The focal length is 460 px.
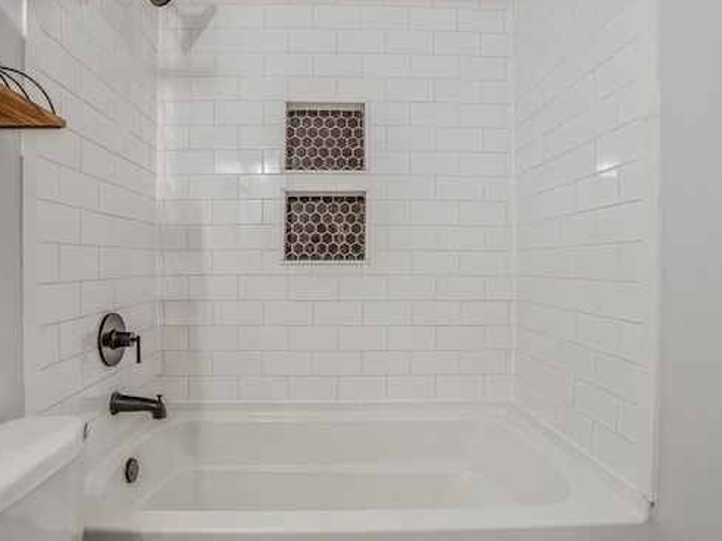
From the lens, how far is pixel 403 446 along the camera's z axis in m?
1.90

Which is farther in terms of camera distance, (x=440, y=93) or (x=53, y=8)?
(x=440, y=93)

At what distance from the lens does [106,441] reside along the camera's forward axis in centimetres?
140

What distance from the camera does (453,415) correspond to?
6.41 ft

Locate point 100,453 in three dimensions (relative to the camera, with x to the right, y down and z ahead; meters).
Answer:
(-0.80, 0.56, 1.35)

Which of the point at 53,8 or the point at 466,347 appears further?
the point at 466,347

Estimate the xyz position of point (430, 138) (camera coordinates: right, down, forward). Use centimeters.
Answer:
(29, -56, 197)

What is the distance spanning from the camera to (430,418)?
193cm

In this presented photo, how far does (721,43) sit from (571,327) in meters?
0.84

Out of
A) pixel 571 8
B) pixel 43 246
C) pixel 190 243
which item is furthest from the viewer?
pixel 190 243

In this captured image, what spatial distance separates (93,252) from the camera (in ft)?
4.33

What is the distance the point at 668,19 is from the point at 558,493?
4.31 ft

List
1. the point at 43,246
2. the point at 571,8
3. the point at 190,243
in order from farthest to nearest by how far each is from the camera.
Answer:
the point at 190,243, the point at 571,8, the point at 43,246

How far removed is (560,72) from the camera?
63.6 inches

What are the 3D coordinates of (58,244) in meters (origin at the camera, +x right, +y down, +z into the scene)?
(-0.79, -0.07, 1.14)

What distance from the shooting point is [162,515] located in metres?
1.10

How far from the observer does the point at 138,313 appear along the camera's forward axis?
1.67 meters

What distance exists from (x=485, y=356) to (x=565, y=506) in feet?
2.68

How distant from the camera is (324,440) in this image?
1885 mm

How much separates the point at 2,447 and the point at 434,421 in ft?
4.96

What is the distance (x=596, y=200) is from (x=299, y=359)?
1.23 metres

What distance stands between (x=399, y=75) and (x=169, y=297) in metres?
1.35

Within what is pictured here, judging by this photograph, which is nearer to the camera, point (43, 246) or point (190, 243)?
point (43, 246)
